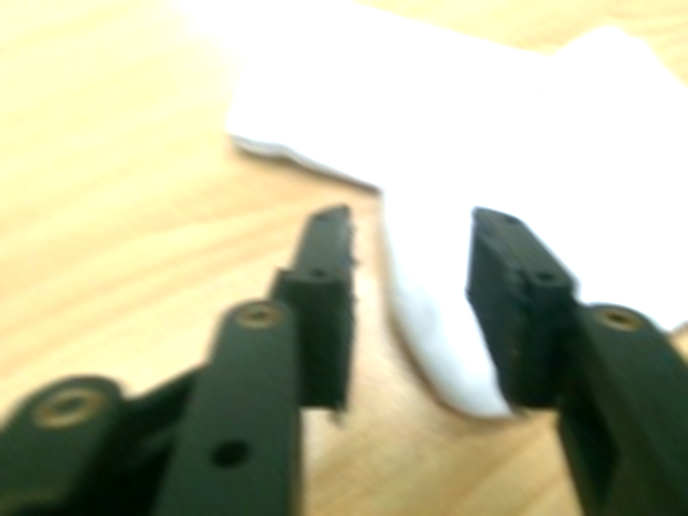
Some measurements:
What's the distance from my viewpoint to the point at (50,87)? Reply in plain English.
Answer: Its depth is about 171 millimetres.
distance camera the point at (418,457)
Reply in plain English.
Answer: 118 millimetres or so.
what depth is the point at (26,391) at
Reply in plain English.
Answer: 131 millimetres, roughly.
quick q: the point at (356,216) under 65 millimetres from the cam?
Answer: No.
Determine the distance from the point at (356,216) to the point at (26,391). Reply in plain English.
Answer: Just about 102 millimetres.
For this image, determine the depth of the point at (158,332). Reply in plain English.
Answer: That's 135 millimetres.
